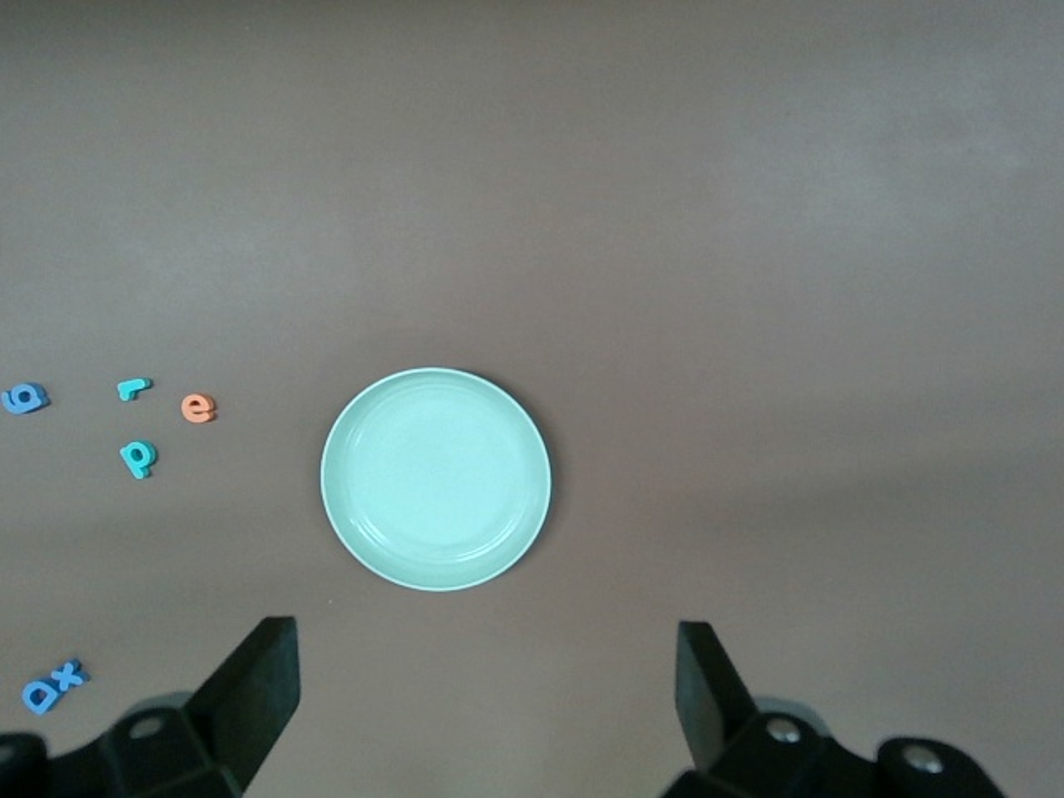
Operator: I'm about to grab the plate near <434, 461>. How wide is it? (in cm)
Robot: ~19.9 centimetres
Operator: Can you tell how far the plate near <434, 461> is from the camera? (in cm)
Robot: ~57.3 centimetres
